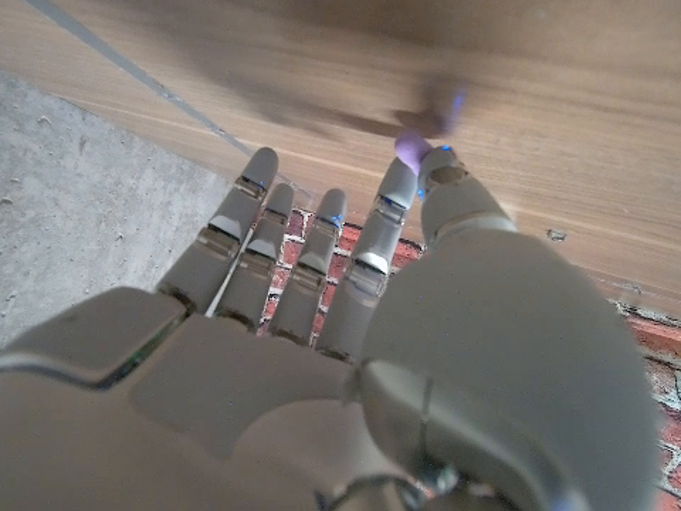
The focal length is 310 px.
Input: Depth of the small purple foam earplug seen at (413, 146) from the viewer?
Output: Around 131mm.
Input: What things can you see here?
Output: Robotic hand, small purple object, wooden surface, red brick pattern, grey concrete-like surface
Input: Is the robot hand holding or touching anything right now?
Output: Yes, it has a small purple object between its thumb and index finger.
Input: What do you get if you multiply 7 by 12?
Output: 84
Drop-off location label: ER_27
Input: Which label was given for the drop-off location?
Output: ER_27
Input: From the camera's point of view, is the surface at (504, 20) more than 110mm away? Answer yes or no.
Output: No.
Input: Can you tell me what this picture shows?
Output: A grey robotic hand pinches a small purple object over a wooden surface, with red brick and grey concrete-like areas around it.
